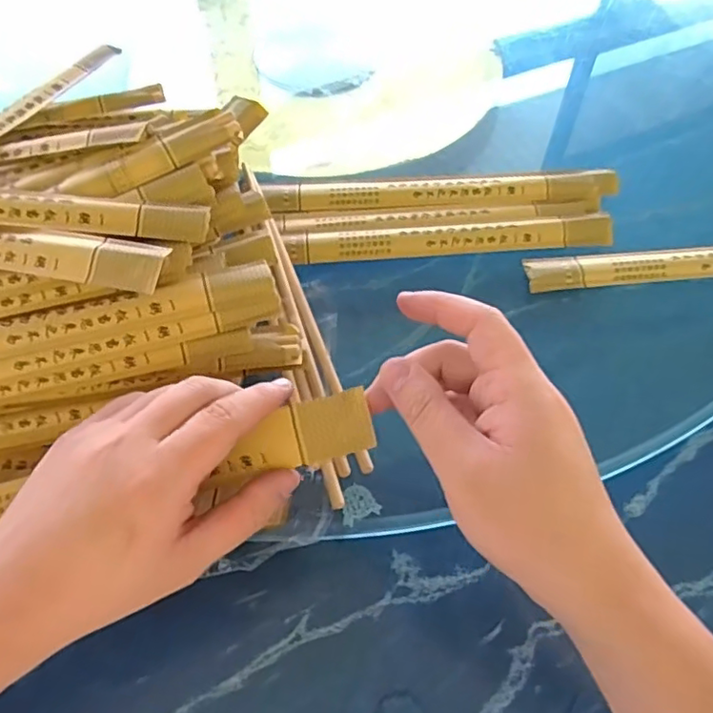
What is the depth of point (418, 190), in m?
0.452
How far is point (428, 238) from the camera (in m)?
0.434
